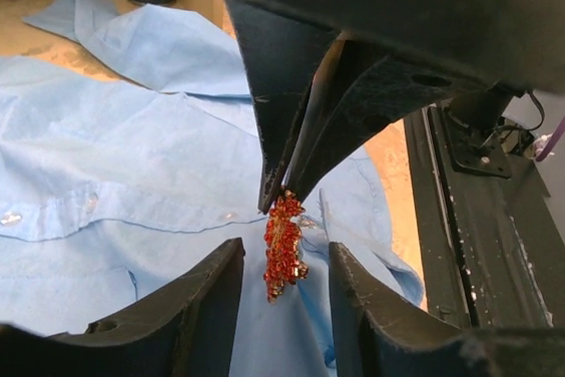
Sliding the red sparkly brooch straight sideways in the image until it meets the button at pixel (10,220), which direction would it travel: left or right?
left
A curtain drawn sideways across the camera's view hides the button at pixel (10,220) sooner than the red sparkly brooch. Was it drawn from the left or right?
left
Suppose a depth sensor's output is colored so far things are bright and near things are dark. Which of the red sparkly brooch or the button at pixel (10,220) shows up darker?
the red sparkly brooch
Suppose a laser rangefinder on the camera measures both. Which reflection returns later, the button at pixel (10,220) or the red sparkly brooch?
the button
